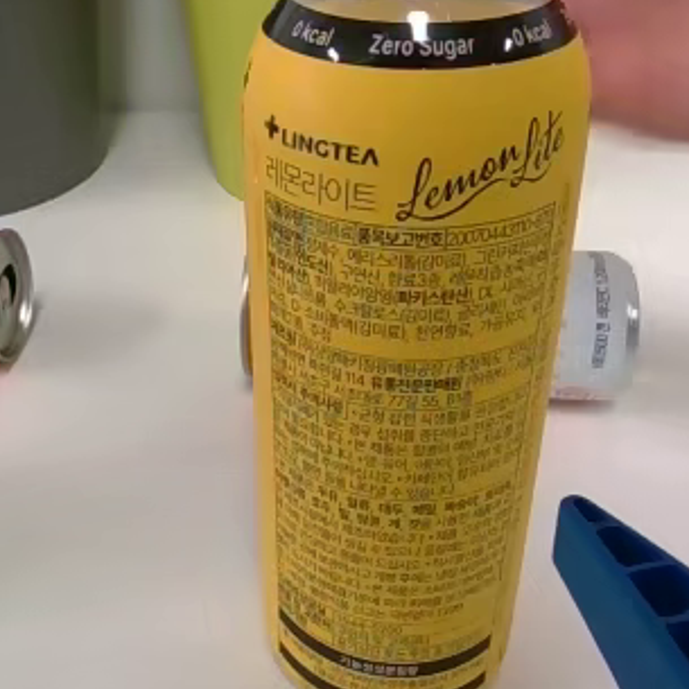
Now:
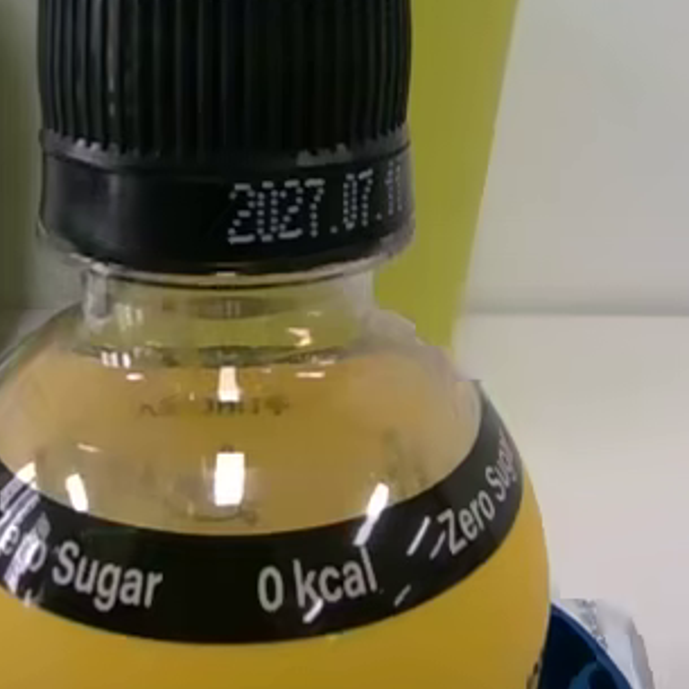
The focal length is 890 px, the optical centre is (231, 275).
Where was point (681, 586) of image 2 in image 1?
[678, 278]
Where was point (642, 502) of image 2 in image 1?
[654, 228]
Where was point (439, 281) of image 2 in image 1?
hidden
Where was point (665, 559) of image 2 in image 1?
[668, 262]
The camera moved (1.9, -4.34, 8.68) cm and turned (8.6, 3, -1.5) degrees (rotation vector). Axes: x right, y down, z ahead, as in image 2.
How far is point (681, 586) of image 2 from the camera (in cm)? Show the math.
In image 1: (678, 278)
Lens distortion: small
Without the rotation = (678, 278) rotated by (-8.6, -3, 1.5) degrees = (624, 422)
Disparity in y = 422 - 586 = -164 px
Pixels from centre = 422 - 275 = 147 px
Depth = (focal length × move down - pixels from centre × move ahead) / disparity = (890 × (-4.34) - 147 × 8.68) / (-164) = (-3862.6 - 1275.96) / (-164) = -5138.56 / (-164) = 31.3 cm
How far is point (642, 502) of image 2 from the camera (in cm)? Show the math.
In image 1: (654, 228)
Lens distortion: small
Without the rotation = (654, 228) rotated by (-8.6, -3, 1.5) degrees = (599, 372)
Disparity in y = 372 - 502 = -130 px
Pixels from centre = 372 - 275 = 97 px
Depth = (focal length × move down - pixels from centre × move ahead) / disparity = (890 × (-4.34) - 97 × 8.68) / (-130) = (-3862.6 - 841.96) / (-130) = -4704.56 / (-130) = 36.2 cm
